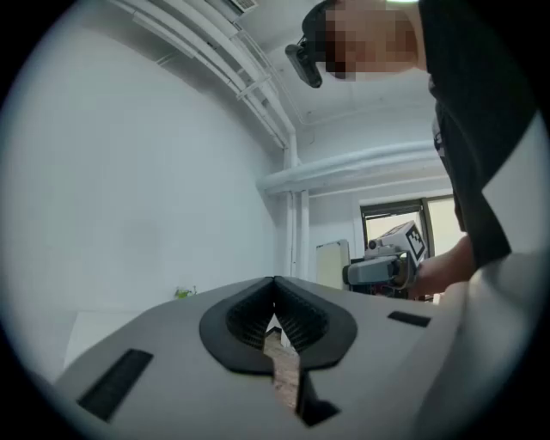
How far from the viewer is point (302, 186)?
1541 millimetres

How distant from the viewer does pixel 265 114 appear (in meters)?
1.301

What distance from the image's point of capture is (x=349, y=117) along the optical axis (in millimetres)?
1547

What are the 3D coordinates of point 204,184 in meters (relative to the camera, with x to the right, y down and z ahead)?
(-0.603, -0.299, 1.005)

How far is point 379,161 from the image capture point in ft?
3.316

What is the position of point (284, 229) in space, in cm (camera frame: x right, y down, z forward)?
(14.7, 14.3, 191.0)

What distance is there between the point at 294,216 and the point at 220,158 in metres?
1.070

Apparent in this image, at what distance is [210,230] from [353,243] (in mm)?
1550

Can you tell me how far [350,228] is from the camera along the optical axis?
146.5 centimetres

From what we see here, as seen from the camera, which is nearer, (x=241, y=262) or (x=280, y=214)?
(x=241, y=262)

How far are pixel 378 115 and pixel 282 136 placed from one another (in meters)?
1.553

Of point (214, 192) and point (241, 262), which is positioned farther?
point (241, 262)

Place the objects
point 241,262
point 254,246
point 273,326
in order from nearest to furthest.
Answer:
1. point 241,262
2. point 254,246
3. point 273,326

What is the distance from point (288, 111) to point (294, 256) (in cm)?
209.4

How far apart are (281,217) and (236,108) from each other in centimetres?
166.9

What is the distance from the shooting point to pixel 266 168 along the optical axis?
6.051ft

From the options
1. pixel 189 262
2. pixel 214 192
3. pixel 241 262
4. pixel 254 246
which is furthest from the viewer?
pixel 254 246

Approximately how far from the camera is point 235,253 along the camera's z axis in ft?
4.080

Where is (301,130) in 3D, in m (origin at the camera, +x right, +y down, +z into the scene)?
(0.442, -1.506, 1.911)

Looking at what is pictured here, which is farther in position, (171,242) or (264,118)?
(264,118)

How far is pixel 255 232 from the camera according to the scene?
1.536m

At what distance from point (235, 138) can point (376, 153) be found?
1.496 metres

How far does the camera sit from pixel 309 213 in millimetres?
1765
